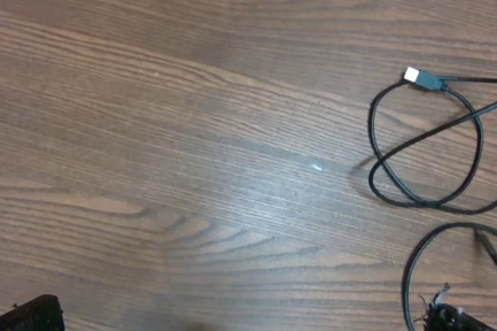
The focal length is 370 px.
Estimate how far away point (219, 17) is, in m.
0.405
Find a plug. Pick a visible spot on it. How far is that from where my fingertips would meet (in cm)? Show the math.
Where the fingertips would meet: at (245, 319), depth: about 9.5 cm
Plug: at (420, 77), depth: about 40.3 cm
Ahead = object depth - fingertip depth = 40.3 - 9.5 = 30.8 cm
Right of the fingertips: about 18.7 cm
Down from the fingertips: about -15.2 cm
Distance = sqrt(ahead^2 + right^2 + down^2) = sqrt(30.8^2 + 18.7^2 + (-15.2)^2) = 39.1 cm
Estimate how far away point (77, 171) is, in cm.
37.5
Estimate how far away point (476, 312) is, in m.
0.396
